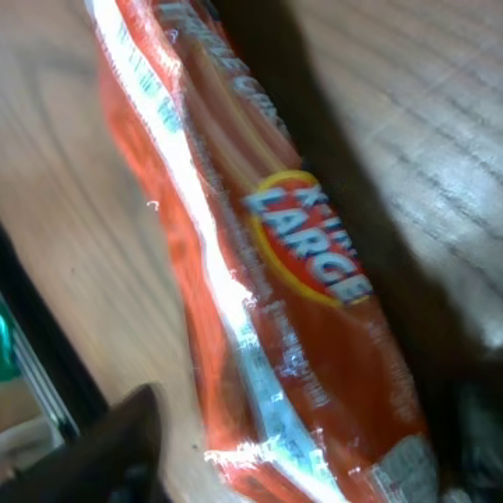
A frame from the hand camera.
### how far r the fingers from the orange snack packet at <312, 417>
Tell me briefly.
I'd put it at 1.9 cm.

